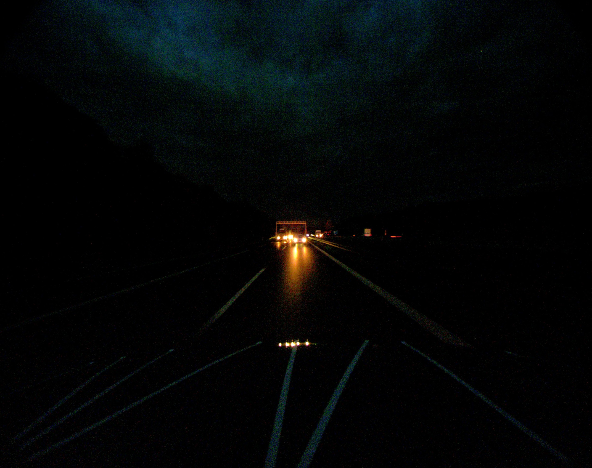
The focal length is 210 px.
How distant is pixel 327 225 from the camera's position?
75.4ft

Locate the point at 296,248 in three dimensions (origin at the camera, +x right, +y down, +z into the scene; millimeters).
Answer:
(-30, 1335, 23552)

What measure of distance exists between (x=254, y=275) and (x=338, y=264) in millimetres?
4534

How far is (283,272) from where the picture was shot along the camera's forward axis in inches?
361

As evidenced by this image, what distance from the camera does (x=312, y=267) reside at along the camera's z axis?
10181mm

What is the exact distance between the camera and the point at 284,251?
19433 millimetres

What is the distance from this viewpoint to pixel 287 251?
19.3 meters

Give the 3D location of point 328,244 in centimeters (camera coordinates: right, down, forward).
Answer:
(366, 100, 2438)

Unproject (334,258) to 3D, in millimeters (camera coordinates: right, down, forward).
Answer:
(2449, 1444, 13534)

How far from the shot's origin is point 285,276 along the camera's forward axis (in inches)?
321

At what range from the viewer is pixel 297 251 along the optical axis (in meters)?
19.5

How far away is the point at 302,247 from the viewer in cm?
2464

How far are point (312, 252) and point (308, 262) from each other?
19.4 feet

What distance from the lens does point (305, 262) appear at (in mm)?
11835
